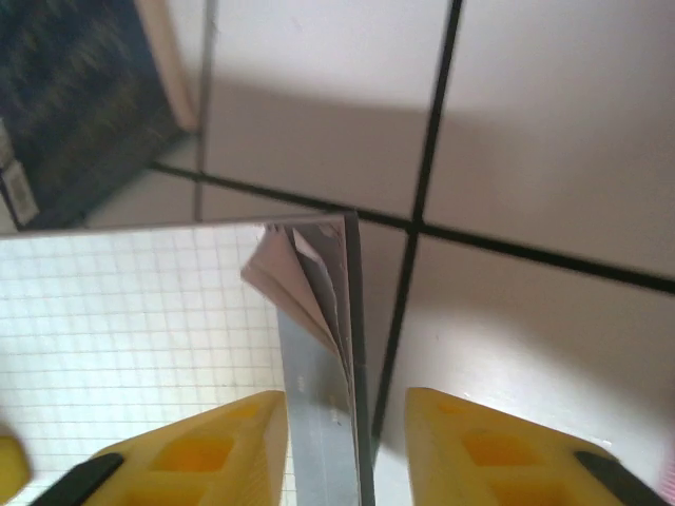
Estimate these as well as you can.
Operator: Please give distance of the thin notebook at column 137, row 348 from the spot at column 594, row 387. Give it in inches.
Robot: 4.3 inches
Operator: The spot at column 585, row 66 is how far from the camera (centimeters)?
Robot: 9.3 centimeters
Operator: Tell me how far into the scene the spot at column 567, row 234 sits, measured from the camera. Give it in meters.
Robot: 0.099 meters
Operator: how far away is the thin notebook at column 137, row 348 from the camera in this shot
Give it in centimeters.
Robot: 9.5 centimeters
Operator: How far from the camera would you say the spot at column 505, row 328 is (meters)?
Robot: 0.110 meters
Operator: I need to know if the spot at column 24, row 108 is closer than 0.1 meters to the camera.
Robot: no
